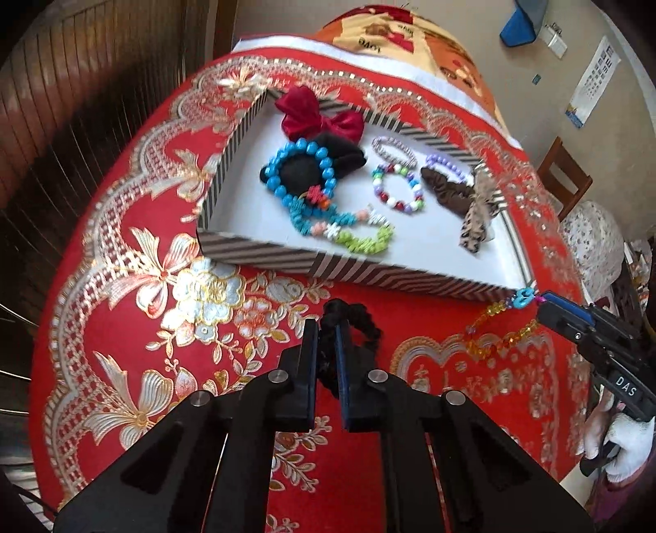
Is pixel column 371, row 341 more remote from the camera than pixel column 197, row 145?
no

which is nearer, pixel column 281, row 69 or pixel column 420, row 247
For pixel column 281, row 69 versus pixel column 420, row 247, closer to the camera is pixel column 420, row 247.

What's the camera's distance to pixel column 374, row 291?
The z-distance from the camera to pixel column 374, row 291 is 19.5 cm.

